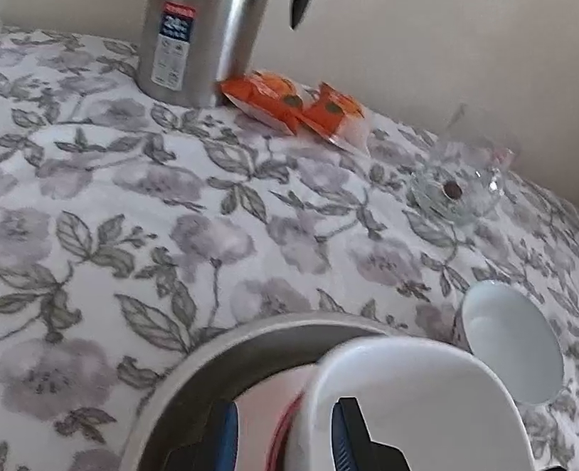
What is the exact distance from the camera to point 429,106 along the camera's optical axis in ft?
1.989

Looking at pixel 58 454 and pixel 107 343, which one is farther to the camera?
pixel 107 343

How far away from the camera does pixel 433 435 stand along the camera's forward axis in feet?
0.538

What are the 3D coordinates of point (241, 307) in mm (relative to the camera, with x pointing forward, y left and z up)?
(307, 34, -51)

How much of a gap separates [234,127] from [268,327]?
0.284 metres

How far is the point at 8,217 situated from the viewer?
0.292m

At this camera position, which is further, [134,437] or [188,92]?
[188,92]

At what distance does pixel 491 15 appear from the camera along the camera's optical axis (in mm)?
503

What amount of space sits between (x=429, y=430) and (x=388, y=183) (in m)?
0.335

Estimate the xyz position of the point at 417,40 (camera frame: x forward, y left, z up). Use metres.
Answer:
(0.543, -0.175, 0.273)

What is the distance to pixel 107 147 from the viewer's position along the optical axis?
37.8 centimetres

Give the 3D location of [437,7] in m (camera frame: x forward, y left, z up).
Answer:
(0.507, -0.195, 0.311)

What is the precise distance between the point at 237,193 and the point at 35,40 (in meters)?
0.401

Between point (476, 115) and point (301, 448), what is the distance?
419mm

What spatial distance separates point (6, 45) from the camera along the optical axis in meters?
0.466

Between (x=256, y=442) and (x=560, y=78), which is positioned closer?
(x=256, y=442)

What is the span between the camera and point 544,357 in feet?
1.038

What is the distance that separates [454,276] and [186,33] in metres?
0.358

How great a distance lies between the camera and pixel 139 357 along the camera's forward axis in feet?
0.844

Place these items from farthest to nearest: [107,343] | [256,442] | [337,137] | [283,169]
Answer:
[337,137] > [283,169] > [107,343] > [256,442]

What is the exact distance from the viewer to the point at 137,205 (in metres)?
0.340

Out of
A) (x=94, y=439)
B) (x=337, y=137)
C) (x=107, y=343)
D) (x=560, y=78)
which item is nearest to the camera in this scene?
(x=94, y=439)

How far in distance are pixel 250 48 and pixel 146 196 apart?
219 millimetres
